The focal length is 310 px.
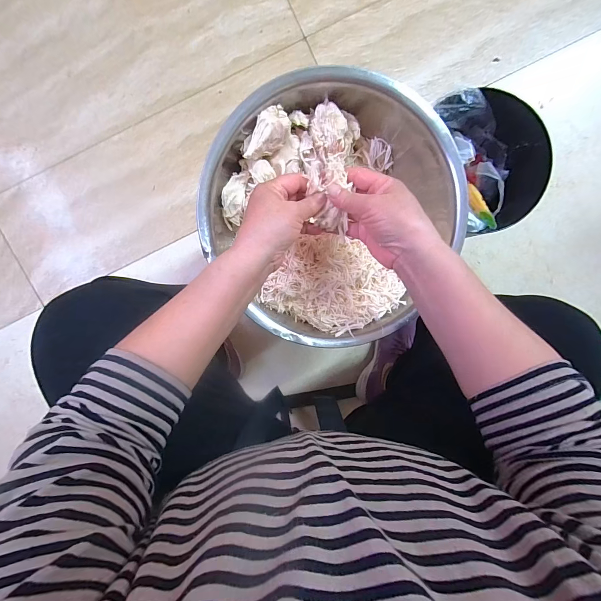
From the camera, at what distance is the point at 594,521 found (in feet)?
0.630

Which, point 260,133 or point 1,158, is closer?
point 260,133

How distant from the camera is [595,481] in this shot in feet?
0.715

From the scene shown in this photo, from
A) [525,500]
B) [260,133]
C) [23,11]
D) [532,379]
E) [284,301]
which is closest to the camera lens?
[525,500]

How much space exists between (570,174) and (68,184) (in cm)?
113.2

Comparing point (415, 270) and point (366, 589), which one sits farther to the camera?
point (415, 270)

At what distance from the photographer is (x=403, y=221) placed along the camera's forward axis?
28.4cm

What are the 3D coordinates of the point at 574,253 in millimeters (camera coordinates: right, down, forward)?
(650, -112, 736)

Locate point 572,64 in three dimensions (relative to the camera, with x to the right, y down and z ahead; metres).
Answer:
(0.602, -0.522, 0.688)

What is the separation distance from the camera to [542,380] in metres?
0.255

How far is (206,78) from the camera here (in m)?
0.686

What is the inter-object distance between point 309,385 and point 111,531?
577 millimetres

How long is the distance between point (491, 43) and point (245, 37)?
1.779 feet

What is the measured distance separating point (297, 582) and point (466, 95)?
1.907 feet

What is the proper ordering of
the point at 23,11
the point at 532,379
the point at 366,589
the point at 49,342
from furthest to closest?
the point at 23,11 → the point at 49,342 → the point at 532,379 → the point at 366,589

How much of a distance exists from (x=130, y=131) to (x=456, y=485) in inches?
33.51

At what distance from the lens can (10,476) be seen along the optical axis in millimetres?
198

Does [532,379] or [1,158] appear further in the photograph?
[1,158]

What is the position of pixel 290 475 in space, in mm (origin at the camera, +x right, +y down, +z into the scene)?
(-7, 130, 231)

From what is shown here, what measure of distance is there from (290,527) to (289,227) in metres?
0.236

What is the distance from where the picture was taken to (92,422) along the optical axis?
24.3 centimetres

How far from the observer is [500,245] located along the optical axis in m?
0.719

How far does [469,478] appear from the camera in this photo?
244 millimetres
